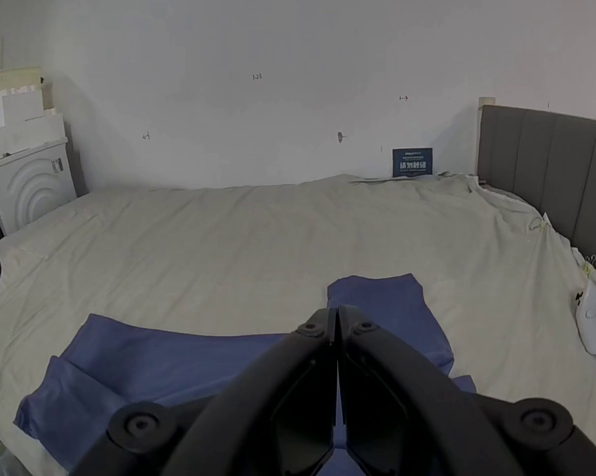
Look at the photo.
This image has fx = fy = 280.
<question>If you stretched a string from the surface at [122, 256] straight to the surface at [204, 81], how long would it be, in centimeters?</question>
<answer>83.8 centimeters</answer>
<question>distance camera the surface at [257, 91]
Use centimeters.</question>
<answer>106.2 centimeters</answer>
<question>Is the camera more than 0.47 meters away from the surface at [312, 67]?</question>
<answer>yes</answer>
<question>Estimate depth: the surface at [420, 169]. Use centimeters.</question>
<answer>109.5 centimeters</answer>
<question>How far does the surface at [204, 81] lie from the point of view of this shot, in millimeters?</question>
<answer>1077 millimeters</answer>
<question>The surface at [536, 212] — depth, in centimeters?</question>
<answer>52.5 centimeters</answer>
